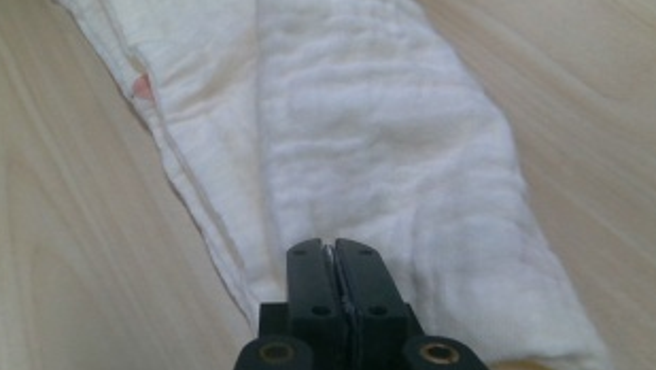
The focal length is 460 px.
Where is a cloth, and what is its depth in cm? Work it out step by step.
Location: (323, 120)
Opposite edges: (219, 270), (496, 108)
Span in pixels = sqrt((496 - 219)^2 + (270 - 108)^2) = 321 px
True span ≈ 7.5 cm
Depth = focal length * true span / span in pixels = 460 * 7.5 / 321 = 10.7 cm
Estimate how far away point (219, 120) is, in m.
0.136
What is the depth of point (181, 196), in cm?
13.2
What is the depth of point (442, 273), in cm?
9.1
